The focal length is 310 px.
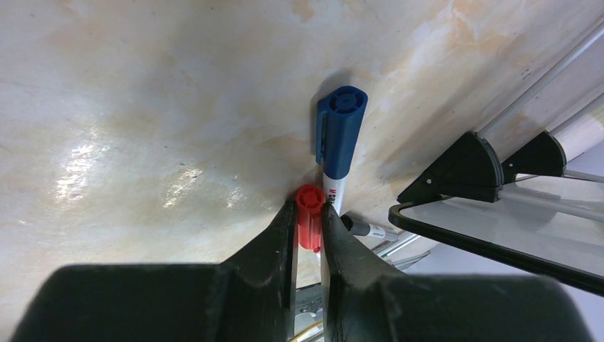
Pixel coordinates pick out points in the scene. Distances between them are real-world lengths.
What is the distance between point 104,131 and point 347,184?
0.12 metres

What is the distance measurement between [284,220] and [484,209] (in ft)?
0.41

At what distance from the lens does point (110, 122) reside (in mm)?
68

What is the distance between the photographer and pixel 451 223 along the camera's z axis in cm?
14.7

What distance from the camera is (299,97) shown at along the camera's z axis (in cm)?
9.1

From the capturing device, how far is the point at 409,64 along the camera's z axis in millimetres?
102

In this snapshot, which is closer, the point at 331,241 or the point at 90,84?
the point at 90,84

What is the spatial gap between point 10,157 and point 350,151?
0.295 feet

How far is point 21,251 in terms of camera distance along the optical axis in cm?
8.9

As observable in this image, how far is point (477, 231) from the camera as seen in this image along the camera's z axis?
13.7cm

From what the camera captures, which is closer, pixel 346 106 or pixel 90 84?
pixel 90 84

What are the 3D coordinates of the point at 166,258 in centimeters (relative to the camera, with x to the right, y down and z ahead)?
(-6.2, 3.8, 13.5)

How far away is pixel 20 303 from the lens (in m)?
0.11

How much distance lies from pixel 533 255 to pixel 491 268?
68.1cm

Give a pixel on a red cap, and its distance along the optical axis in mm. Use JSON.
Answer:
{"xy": [310, 224], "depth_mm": 143}

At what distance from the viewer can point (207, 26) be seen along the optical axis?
0.06 meters

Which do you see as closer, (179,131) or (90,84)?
(90,84)

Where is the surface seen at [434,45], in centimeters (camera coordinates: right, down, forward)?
(4.2, -4.1, 10.0)
